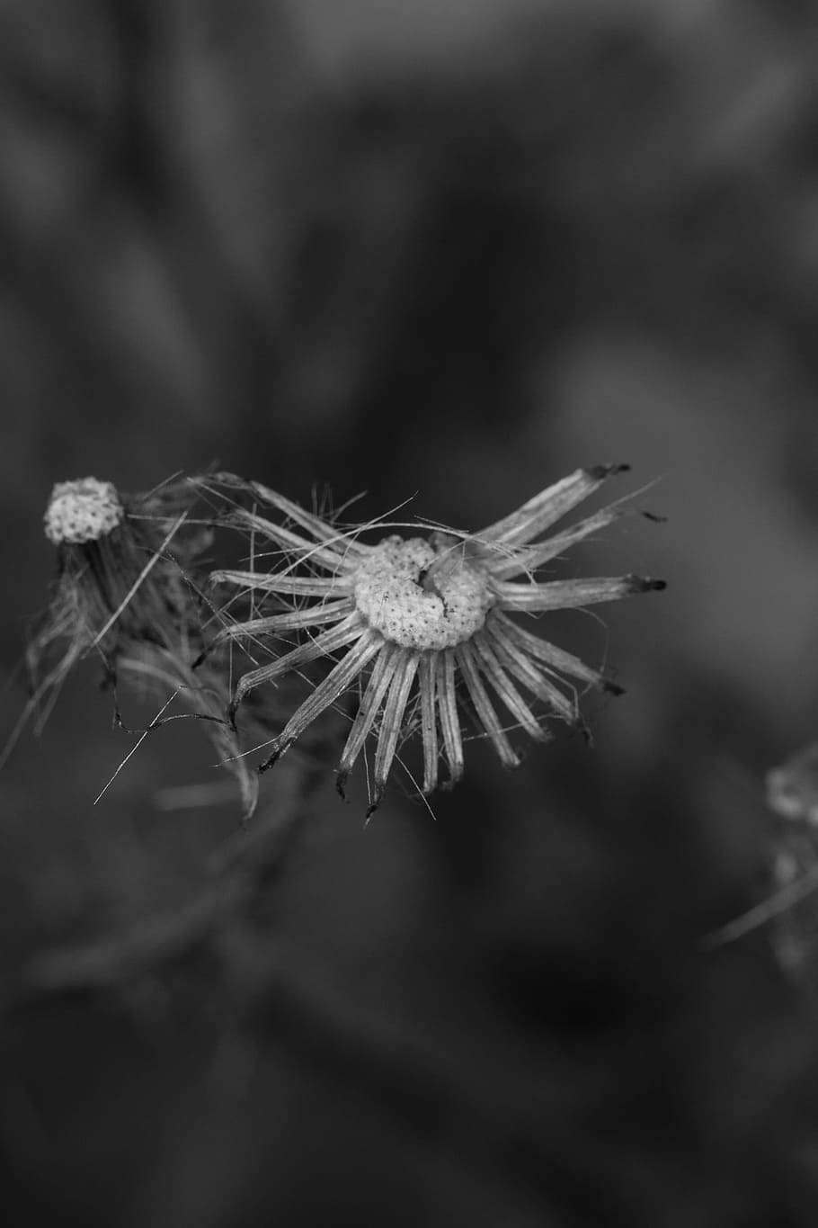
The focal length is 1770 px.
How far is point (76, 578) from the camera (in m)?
0.067
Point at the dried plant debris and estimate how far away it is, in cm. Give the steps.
Position in the image: (414, 621)
Edges: (223, 613), (662, 587)
Apparent size = sqrt((662 - 223)**2 + (613 - 587)**2) = 440 px
Actual size ~ 1.6 cm
Distance = focal length * actual size / apparent size = 1770 * 1.6 / 440 = 6.4 cm
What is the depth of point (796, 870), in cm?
8.3
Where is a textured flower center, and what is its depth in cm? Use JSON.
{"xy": [422, 592], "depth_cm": 6.3}
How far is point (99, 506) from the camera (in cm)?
6.6
